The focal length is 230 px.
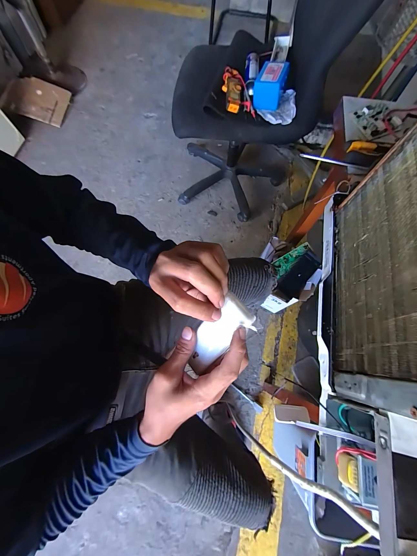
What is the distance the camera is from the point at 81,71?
1579 mm

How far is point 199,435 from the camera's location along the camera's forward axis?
1.604ft

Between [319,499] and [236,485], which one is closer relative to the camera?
[236,485]

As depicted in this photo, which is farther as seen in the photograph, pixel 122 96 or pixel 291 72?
pixel 122 96

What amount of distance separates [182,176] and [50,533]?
1.41 metres

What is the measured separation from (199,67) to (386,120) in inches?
28.65

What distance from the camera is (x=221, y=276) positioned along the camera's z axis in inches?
9.35

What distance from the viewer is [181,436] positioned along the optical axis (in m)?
0.46

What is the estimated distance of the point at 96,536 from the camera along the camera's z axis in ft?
2.75

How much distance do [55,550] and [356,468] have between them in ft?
3.95

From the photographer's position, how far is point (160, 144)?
1398 mm

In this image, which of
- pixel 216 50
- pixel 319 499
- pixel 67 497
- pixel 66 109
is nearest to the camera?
pixel 67 497

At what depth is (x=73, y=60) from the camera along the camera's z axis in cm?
165.2

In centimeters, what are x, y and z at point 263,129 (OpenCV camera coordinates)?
(19.4, -52.6, 79.8)

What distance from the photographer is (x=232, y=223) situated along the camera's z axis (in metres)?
1.26

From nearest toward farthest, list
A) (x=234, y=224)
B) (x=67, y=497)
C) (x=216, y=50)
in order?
(x=67, y=497), (x=216, y=50), (x=234, y=224)

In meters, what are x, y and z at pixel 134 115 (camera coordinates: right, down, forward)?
(-0.493, -1.084, 1.506)

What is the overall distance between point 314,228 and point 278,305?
1.806 feet

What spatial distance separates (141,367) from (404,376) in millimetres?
447

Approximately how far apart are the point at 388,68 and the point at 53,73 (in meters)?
1.94

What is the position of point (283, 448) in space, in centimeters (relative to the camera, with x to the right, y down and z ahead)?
(30.1, 68.5, 90.3)

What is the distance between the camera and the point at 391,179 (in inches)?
10.37

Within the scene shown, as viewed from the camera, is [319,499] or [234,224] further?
[234,224]
